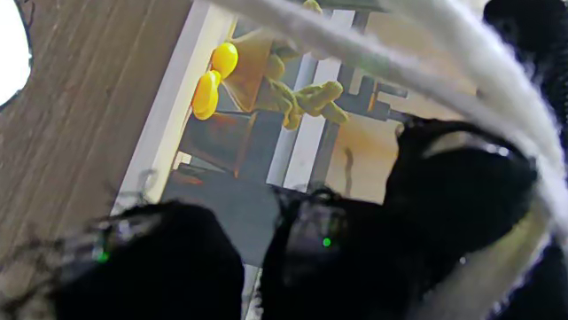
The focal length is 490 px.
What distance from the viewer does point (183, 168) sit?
0.517m

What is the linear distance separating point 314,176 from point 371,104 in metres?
0.101

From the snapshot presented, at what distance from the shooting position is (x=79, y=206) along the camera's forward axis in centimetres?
43.2

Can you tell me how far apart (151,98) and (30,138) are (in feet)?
0.604

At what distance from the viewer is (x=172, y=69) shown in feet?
1.725

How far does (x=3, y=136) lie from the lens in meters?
0.310

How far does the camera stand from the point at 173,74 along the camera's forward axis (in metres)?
0.526

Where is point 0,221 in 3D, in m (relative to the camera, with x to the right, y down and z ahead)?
(-0.176, 0.037, 0.337)

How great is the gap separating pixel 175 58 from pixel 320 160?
0.187 m

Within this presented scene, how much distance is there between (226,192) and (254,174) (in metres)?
0.034

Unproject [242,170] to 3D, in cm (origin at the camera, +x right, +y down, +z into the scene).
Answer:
(-4.0, 1.0, 51.7)

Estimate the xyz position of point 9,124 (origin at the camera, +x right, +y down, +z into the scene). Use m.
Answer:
(-0.160, -0.022, 0.312)

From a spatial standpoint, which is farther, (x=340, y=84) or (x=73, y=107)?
(x=340, y=84)

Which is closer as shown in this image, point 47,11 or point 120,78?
point 47,11

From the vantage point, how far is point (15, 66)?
0.665 feet

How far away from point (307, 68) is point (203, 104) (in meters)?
0.116

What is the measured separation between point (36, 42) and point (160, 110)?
215 millimetres

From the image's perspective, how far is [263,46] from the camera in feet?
1.742

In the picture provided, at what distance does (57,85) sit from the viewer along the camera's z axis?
0.348 m

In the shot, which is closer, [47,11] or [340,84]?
[47,11]

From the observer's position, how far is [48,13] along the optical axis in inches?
12.16
